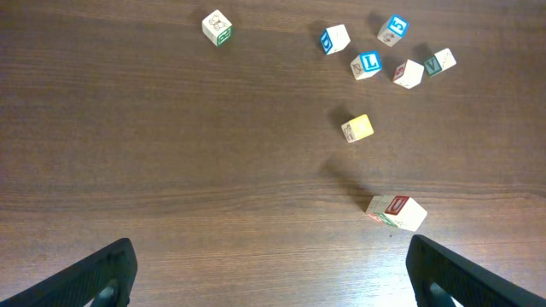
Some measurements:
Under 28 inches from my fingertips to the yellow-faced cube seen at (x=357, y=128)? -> Yes.
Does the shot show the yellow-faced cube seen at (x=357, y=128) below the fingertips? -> No.
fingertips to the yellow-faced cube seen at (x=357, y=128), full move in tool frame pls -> Right by 4.8 inches / down by 2.9 inches / forward by 12.2 inches.
